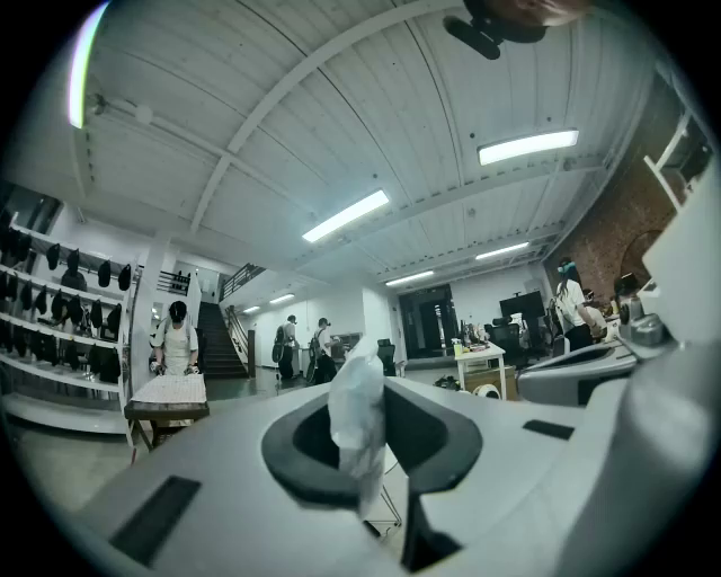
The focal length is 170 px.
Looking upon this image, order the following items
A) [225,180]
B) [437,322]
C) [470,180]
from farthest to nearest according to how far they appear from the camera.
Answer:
[437,322] > [470,180] > [225,180]

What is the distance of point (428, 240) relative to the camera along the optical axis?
10.165ft

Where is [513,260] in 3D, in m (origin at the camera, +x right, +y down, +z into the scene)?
(4.190, -0.829, 3.802)

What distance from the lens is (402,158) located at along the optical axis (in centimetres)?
150.4

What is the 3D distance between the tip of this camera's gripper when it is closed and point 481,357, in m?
2.159

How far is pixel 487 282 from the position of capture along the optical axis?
14.249ft

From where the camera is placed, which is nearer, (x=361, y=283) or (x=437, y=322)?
(x=361, y=283)

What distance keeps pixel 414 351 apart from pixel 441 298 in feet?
6.344

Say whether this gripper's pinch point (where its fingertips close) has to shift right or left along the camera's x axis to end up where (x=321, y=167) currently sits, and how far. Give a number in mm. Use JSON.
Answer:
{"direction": "left", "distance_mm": 452}

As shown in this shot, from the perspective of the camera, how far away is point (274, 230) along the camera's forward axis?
7.897 feet

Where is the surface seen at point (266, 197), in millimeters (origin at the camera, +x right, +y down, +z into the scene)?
(-1213, -1161, 1795)

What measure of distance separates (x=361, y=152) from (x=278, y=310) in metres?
4.979

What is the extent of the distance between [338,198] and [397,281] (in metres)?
2.497

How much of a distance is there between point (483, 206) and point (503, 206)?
395 millimetres

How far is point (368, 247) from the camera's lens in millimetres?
3199

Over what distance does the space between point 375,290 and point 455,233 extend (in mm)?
2403

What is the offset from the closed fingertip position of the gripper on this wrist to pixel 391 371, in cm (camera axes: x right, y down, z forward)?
(56.5, 160.9, 314.4)

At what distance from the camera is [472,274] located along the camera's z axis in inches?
173.81

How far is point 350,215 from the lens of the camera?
1786 millimetres

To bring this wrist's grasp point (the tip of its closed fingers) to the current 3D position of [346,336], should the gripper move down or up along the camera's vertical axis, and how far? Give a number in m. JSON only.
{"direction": "down", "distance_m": 1.009}

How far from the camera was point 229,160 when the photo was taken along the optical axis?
1.088 metres

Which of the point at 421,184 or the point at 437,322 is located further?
the point at 437,322

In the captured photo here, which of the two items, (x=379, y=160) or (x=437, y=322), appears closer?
(x=379, y=160)

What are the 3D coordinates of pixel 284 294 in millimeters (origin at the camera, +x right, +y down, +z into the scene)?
(-2314, 127, 4694)

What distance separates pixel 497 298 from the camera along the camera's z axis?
4.115 meters

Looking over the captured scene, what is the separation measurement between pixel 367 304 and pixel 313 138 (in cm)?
332.7

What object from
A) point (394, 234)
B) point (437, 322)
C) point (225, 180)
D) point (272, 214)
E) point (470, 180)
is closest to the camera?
point (225, 180)
